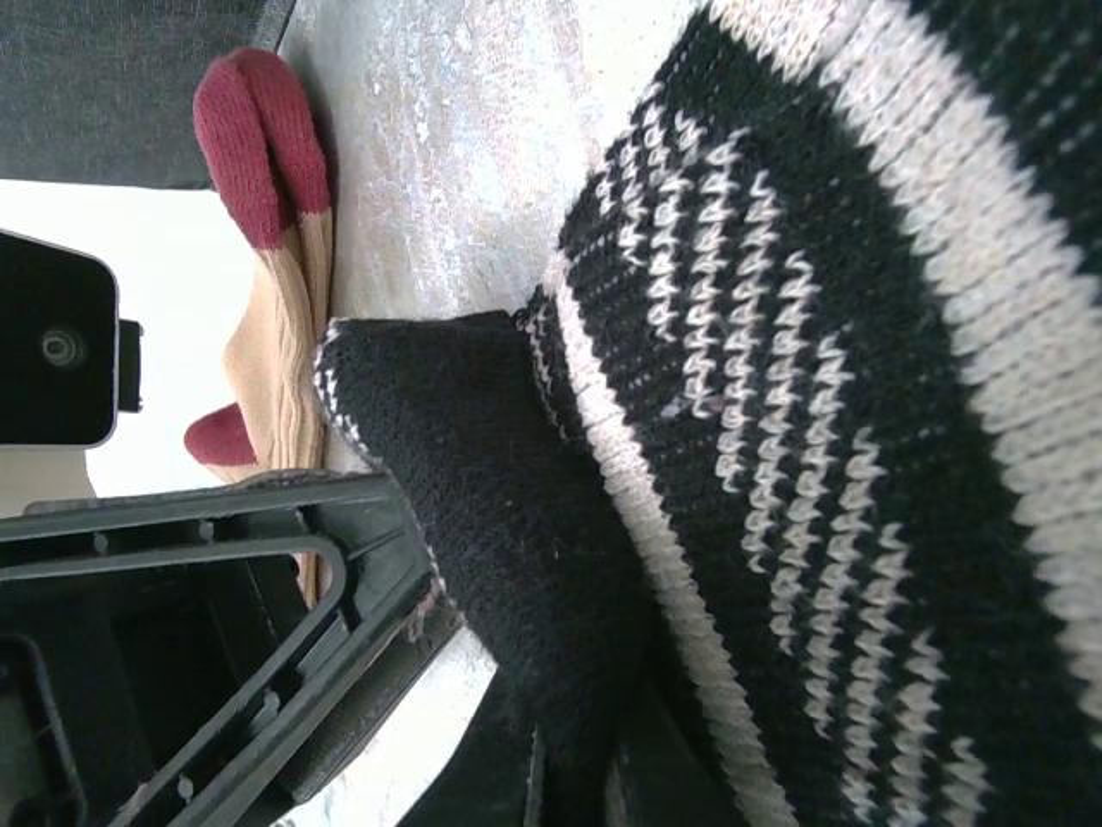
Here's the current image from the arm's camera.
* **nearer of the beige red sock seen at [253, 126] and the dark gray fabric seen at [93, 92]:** The beige red sock.
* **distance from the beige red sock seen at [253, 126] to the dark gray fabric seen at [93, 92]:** 9 centimeters.
